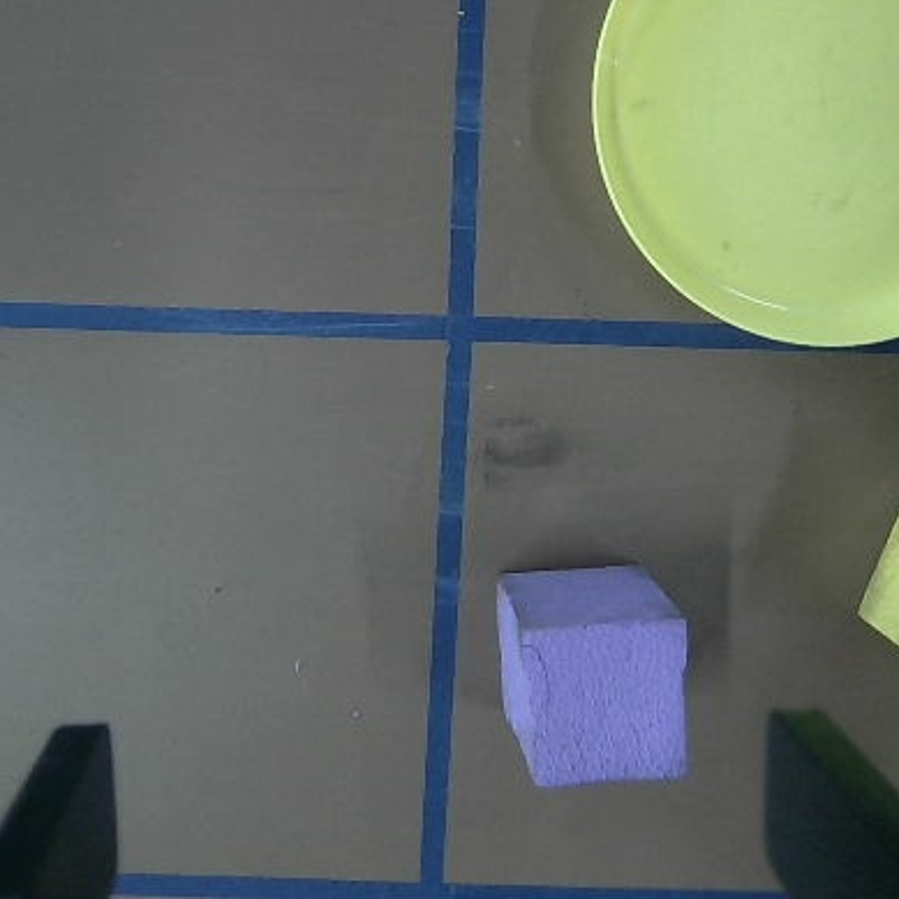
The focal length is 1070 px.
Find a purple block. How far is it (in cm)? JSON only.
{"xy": [590, 634], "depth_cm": 36.9}
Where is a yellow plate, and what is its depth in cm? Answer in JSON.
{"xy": [842, 61], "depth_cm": 40.6}
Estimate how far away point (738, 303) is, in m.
0.410
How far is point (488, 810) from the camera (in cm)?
44.5
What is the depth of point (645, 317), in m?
0.420
